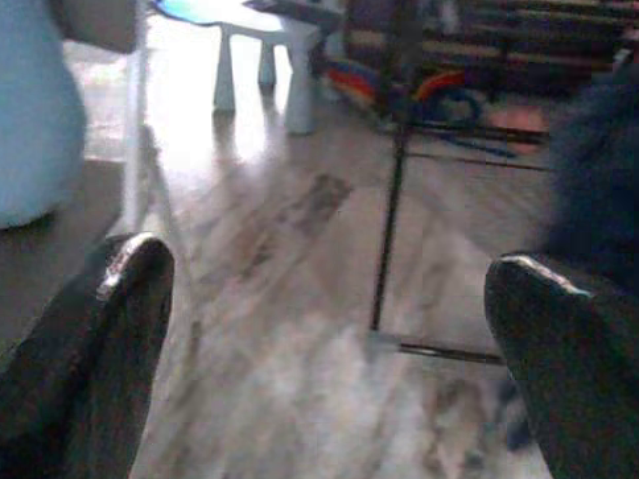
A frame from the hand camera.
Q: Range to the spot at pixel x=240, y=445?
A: Looks like 784 millimeters.
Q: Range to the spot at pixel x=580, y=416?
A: Looks like 76 millimeters.
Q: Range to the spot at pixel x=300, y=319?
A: Looks like 964 millimeters.
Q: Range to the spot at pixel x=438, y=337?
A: Looks like 955 millimeters.
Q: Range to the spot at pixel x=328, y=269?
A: Looks like 1064 millimeters.
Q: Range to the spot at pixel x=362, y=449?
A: Looks like 796 millimeters.
